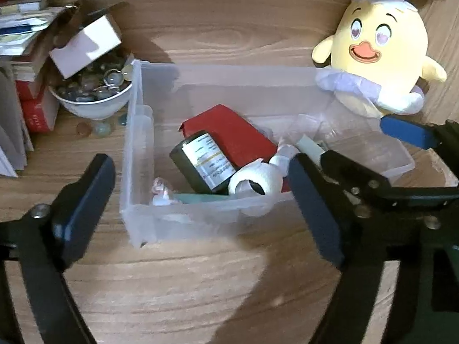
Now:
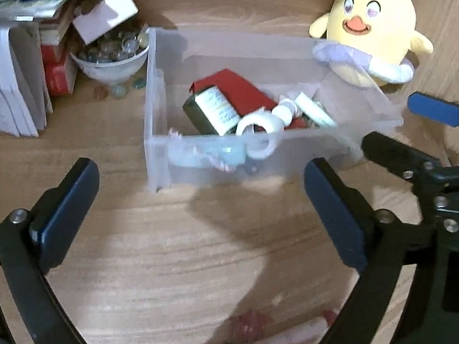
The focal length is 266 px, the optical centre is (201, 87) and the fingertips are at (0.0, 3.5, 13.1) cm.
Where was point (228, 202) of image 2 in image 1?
[219, 258]
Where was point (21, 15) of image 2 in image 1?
out of view
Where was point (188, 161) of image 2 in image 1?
[175, 216]
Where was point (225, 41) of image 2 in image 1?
[219, 73]
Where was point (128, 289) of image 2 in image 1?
out of view
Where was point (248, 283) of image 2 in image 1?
[239, 343]
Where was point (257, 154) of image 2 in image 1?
[251, 213]
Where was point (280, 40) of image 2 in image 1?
[280, 70]
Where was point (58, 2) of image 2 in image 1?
[29, 37]
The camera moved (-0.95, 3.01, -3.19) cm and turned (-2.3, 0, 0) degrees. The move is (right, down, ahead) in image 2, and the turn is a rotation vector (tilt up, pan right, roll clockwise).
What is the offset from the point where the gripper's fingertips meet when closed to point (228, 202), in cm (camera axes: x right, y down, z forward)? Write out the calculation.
Same point in image 1: (219, 258)
Lens distortion: too large to triangulate
Estimated depth ≈ 22.5 cm
Right of the camera ≈ 2.5 cm
Down from the camera ≈ 10.5 cm
Offset = (right, down, depth) - fingertips = (2.5, 10.5, 22.5) - (0.0, 3.5, 13.1) = (2.5, 7.0, 9.4) cm
Would the fingertips close on that exact spot? no
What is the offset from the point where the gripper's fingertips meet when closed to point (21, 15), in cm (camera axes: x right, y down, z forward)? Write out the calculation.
Same point in image 1: out of view, so can't triangulate
Estimated depth ≈ 19.1 cm
Right of the camera ≈ -16.1 cm
Down from the camera ≈ -6.4 cm
Offset = (right, down, depth) - fingertips = (-16.1, -6.4, 19.1) - (0.0, 3.5, 13.1) = (-16.1, -9.9, 6.0) cm
Would the fingertips close on that exact spot? no
